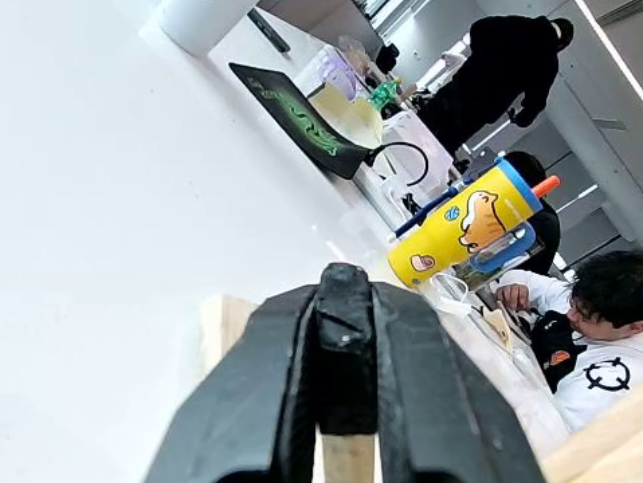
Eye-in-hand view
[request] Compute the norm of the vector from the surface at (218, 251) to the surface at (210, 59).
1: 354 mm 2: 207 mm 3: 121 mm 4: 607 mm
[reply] 1
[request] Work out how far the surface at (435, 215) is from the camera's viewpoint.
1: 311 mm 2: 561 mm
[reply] 2
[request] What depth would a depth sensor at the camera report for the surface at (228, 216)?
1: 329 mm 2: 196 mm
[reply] 1
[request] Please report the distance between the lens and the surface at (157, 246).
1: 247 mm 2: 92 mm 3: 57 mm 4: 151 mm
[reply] 1
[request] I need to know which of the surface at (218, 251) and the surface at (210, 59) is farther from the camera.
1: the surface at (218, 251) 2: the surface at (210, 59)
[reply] 2
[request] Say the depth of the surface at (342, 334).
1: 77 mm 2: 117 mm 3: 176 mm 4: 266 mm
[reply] 1
